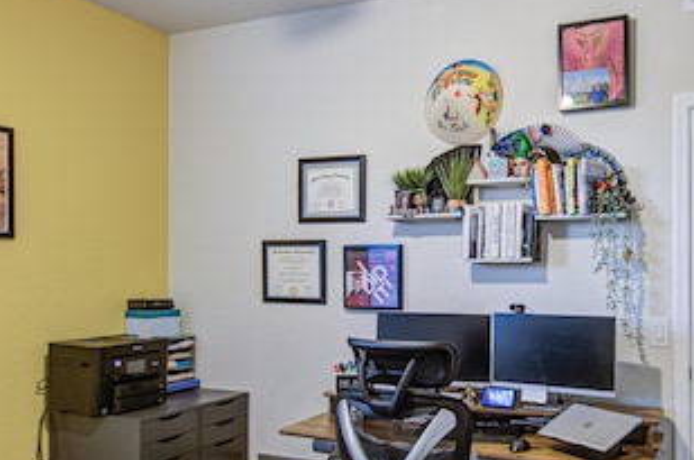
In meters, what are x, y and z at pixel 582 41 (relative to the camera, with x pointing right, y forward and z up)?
(1.05, 2.95, 0.84)

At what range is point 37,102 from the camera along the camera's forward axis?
3585 mm

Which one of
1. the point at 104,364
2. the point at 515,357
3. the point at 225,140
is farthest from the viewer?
the point at 225,140

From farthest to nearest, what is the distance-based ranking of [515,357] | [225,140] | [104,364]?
1. [225,140]
2. [104,364]
3. [515,357]

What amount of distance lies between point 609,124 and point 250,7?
6.60ft

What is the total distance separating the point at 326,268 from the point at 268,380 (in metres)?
0.71

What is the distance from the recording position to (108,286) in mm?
3920

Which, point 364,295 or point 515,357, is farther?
point 364,295

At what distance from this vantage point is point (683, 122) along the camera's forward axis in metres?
2.74

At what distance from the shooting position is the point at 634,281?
9.34ft

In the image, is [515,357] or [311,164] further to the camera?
[311,164]

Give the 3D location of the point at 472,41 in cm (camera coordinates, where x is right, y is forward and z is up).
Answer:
(62, 328, 92)

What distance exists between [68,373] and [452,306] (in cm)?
182

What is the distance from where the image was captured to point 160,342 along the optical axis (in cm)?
365

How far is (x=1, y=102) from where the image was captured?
3.43 meters

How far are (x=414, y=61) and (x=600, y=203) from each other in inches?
48.1

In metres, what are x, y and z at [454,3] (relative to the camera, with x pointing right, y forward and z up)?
(0.54, 3.33, 1.11)

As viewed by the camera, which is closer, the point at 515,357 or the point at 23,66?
the point at 515,357

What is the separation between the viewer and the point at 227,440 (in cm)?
381

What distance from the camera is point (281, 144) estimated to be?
153 inches

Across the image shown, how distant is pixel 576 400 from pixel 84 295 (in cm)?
250

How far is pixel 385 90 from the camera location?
3532 mm

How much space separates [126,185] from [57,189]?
16.5 inches
